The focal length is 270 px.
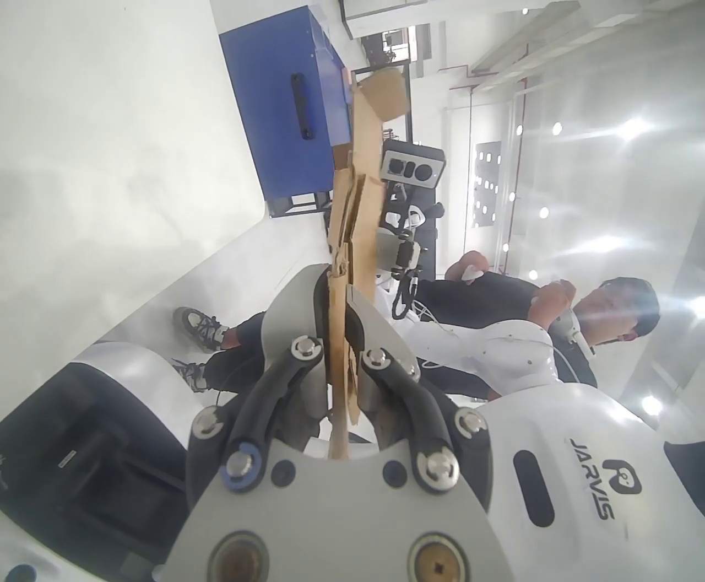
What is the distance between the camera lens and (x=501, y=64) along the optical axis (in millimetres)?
5430

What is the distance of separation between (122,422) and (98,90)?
73.4 cm

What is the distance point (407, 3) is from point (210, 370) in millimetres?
6334

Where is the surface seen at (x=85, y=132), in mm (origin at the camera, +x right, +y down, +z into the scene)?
(-271, -166, 254)

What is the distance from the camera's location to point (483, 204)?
6519mm

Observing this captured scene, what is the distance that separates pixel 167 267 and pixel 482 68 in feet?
26.364

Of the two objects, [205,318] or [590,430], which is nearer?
[590,430]

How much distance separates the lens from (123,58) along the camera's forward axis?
0.293 metres

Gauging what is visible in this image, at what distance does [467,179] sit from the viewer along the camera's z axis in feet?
21.085

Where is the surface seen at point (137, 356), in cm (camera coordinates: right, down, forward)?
(-52.7, 17.0, 65.6)

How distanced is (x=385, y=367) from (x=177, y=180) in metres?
0.432

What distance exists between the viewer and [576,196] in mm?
4396

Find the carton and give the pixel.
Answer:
(359, 182)

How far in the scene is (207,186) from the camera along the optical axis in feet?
1.440

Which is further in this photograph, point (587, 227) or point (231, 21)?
point (587, 227)

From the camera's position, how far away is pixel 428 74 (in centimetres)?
572.5

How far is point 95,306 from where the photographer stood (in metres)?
0.262

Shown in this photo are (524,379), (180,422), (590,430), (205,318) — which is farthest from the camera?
(205,318)
